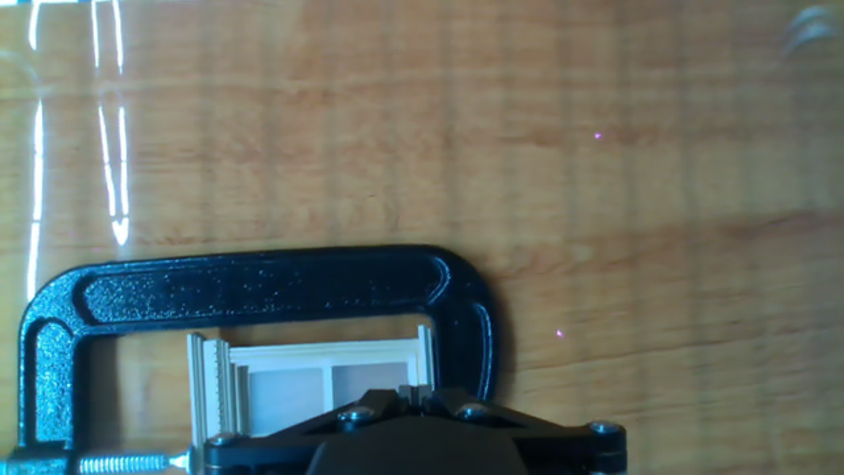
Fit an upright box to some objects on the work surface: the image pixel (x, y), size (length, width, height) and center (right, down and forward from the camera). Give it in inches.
white miniature window frame: [222, 376], [5.8, 2.5, 0.9], [-2.6, 3.5, 14.8] in

